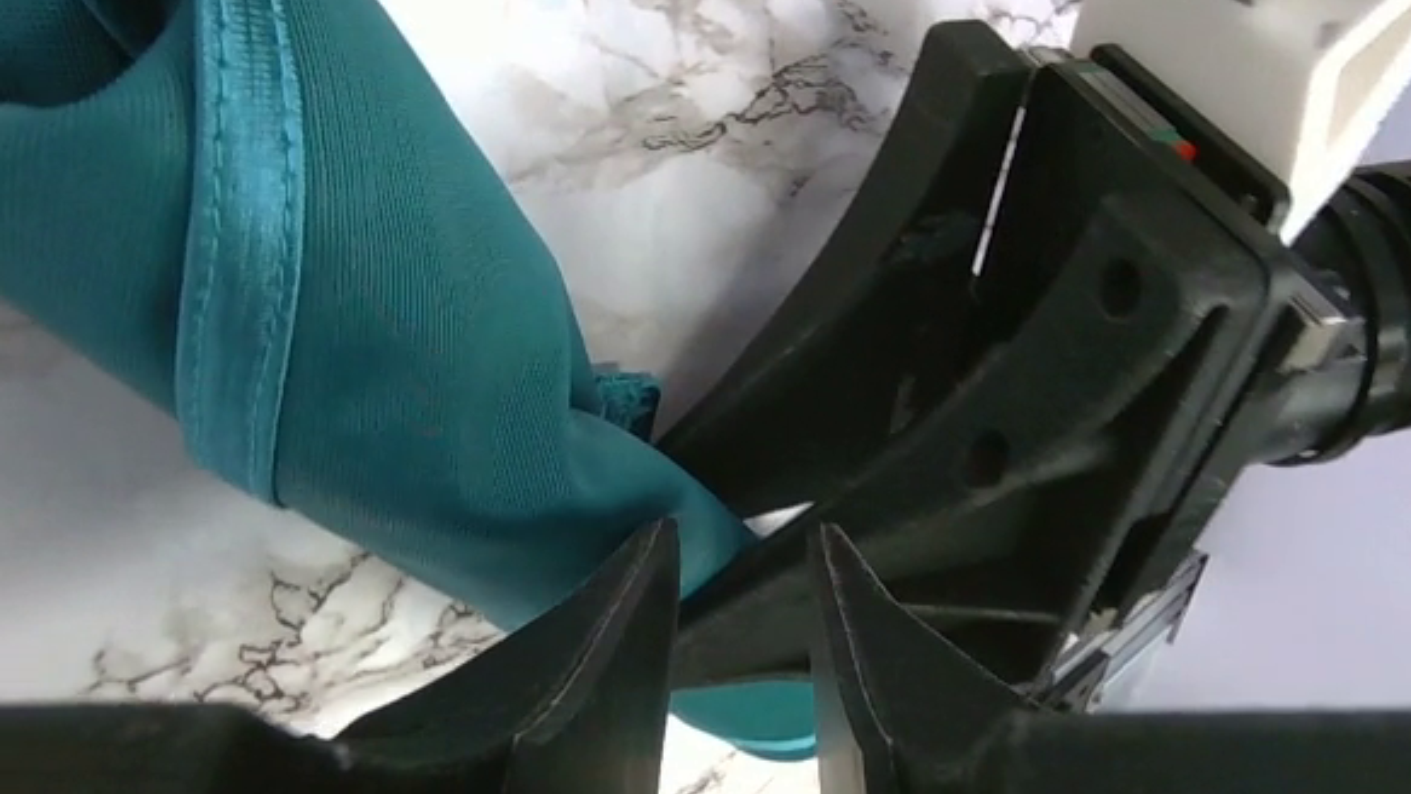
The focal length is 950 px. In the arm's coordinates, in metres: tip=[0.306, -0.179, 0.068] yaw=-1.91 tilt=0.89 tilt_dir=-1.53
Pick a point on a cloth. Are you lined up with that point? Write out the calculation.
Cloth: pixel (255, 216)
Going straight down, the gripper lands at: (531, 420)
Error right in the picture ~ -0.047 m
Error up in the picture ~ 0.062 m
Picture right, in the arm's axes = (cos(yaw), sin(yaw)) = (cos(-1.91), sin(-1.91)) = (-0.333, -0.943)
Picture up, in the arm's axes = (-sin(yaw), cos(yaw)) = (0.943, -0.333)
Move = error right * picture right + error up * picture up = -0.047 * (-0.333, -0.943) + 0.062 * (0.943, -0.333) = (0.074, 0.024) m
New position = tip + move = (0.306, -0.179) + (0.074, 0.024) = (0.380, -0.155) m
Length of the move = sqrt(0.074**2 + 0.024**2) = 0.078 m
Lined up (within 0.02 m)? 0.078 >= 0.02, so no
